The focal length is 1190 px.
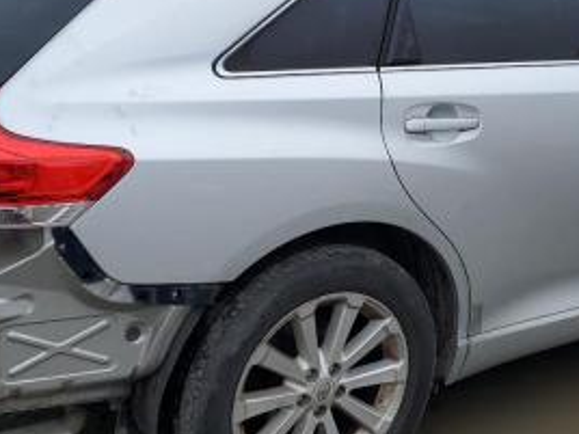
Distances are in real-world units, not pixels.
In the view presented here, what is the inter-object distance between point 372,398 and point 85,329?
88 cm

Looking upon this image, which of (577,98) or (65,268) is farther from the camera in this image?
(577,98)

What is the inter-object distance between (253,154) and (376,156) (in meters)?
0.35

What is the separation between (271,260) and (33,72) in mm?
705

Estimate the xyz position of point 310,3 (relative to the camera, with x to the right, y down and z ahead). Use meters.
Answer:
(0.05, -0.54, 2.98)

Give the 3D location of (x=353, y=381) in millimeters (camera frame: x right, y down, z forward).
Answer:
(167, 427, 3099)

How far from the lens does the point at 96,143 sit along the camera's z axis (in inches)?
103

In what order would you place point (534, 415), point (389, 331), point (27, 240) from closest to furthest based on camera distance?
point (27, 240), point (389, 331), point (534, 415)

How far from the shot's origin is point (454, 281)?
126 inches

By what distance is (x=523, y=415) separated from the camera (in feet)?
12.5

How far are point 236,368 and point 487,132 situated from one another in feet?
3.01

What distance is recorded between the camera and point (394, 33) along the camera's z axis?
10.1 ft

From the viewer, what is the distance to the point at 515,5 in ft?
11.0

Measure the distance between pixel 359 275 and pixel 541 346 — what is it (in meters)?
0.83

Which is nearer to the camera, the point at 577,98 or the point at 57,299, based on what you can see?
the point at 57,299

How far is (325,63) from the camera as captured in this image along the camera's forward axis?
2963mm

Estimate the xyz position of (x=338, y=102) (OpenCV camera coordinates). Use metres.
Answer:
(0.12, -0.28, 2.92)

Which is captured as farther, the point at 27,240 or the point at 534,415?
the point at 534,415

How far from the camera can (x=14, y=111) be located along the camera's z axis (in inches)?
104

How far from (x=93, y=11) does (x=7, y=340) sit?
767 millimetres

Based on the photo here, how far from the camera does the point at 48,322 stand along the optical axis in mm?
2670

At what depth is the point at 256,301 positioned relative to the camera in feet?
9.34

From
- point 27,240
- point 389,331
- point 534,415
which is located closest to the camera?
point 27,240
